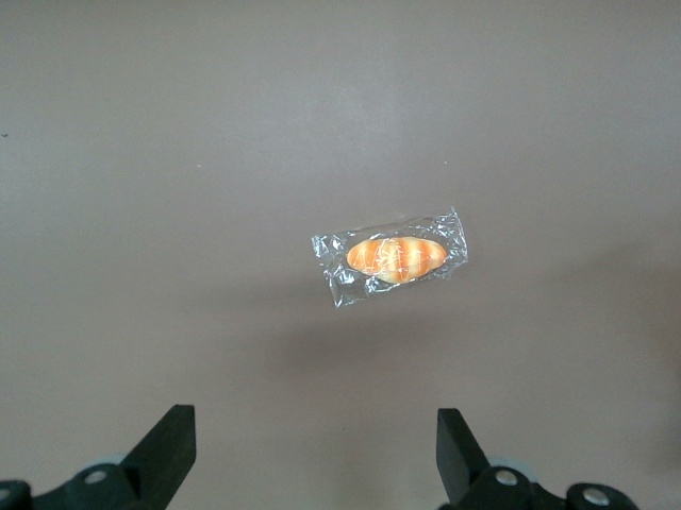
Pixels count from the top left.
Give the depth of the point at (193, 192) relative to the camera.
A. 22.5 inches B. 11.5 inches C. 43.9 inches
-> A
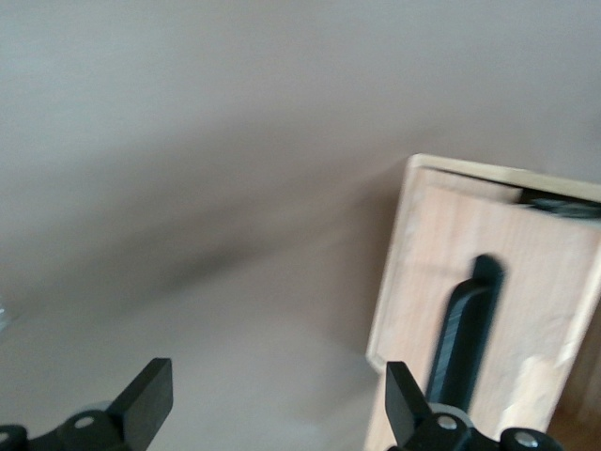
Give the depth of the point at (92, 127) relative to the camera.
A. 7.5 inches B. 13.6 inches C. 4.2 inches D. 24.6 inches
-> B
